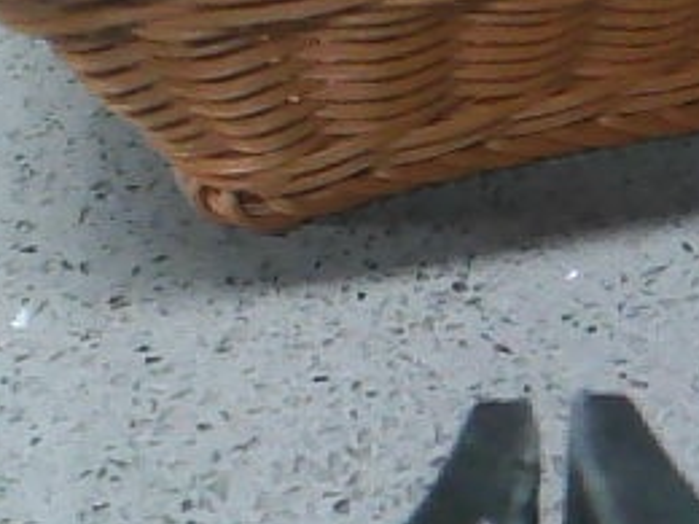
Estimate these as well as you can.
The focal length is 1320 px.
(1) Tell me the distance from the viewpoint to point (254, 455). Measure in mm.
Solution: ~187 mm
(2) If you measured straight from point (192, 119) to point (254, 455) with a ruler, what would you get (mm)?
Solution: ~54 mm
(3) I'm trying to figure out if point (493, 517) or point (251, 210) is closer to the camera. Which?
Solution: point (493, 517)
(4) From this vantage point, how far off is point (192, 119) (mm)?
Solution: ~209 mm
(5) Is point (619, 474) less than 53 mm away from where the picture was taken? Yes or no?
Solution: no
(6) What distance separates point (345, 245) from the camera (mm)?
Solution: ~222 mm
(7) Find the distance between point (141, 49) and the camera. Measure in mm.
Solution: ~193 mm
